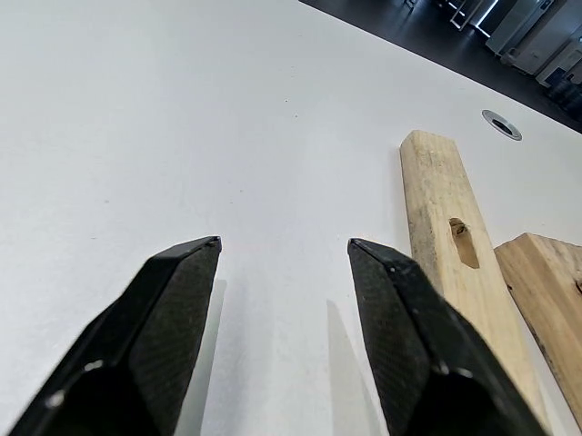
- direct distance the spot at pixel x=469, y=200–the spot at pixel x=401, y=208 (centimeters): 4
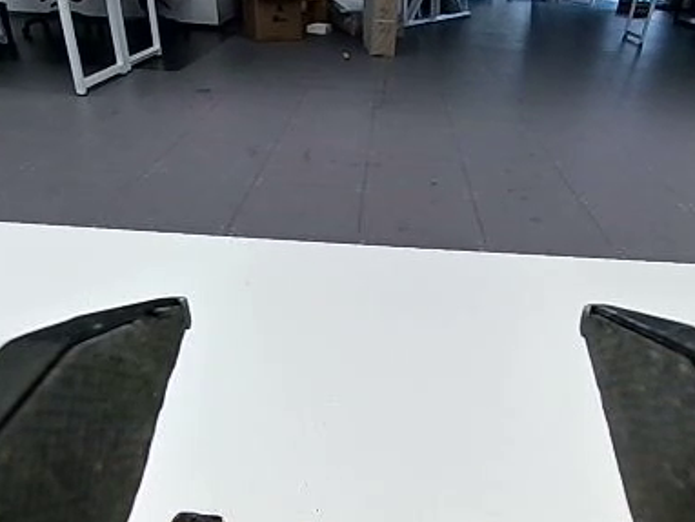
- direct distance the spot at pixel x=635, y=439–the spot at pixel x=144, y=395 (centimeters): 7
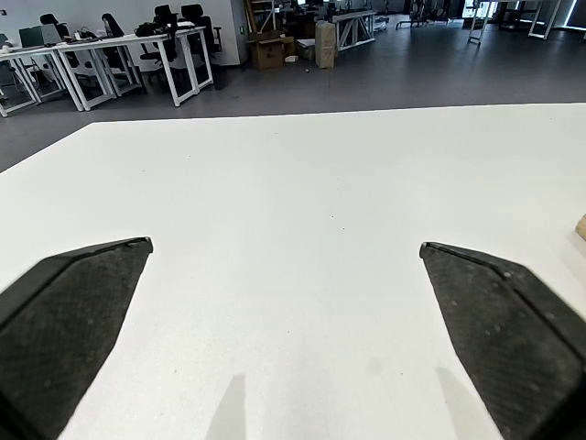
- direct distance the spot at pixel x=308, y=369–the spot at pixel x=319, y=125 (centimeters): 33
